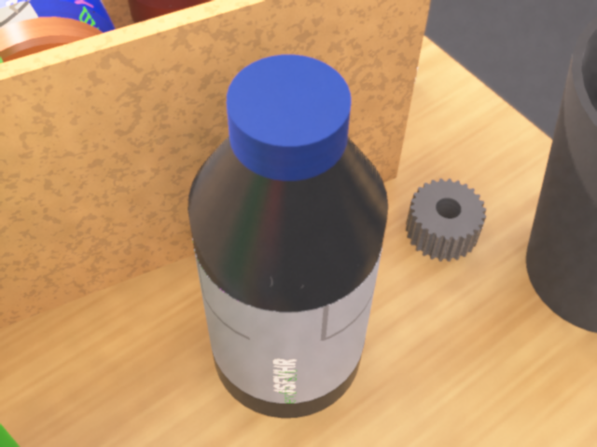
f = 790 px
how far is the spot at 177,141 from the gear at 444,231 in real life
A rough figure will do.
About 11 centimetres.
Please determine how far apart the bottle at 287,238 and the spot at 481,203 are. A rough figure will do.
Looks like 14 centimetres.
Determine the distance from the spot at 295,408 to the spot at 414,114. A rough figure will do.
Around 16 centimetres.
Could you estimate how far the bottle at 287,238 is from the camera? A rough figure will do.
About 20 centimetres.
Give the 3D distance separating the spot at 309,352 and the spot at 244,279. A rough figure will do.
5 centimetres or so.
